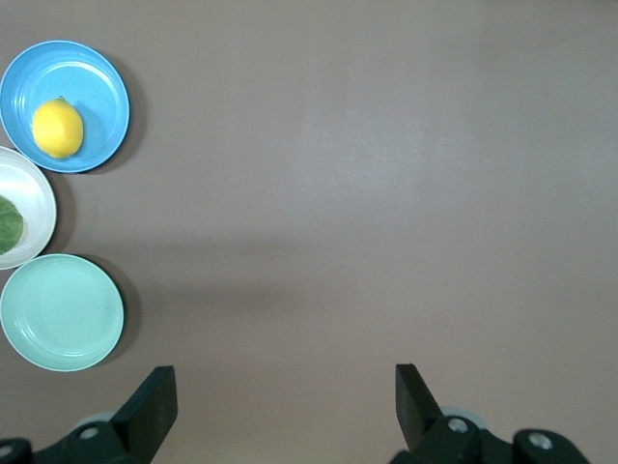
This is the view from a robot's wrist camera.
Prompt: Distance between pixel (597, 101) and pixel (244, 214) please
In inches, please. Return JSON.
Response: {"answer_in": 24.0}

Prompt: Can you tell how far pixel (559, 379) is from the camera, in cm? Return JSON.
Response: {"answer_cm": 65.9}

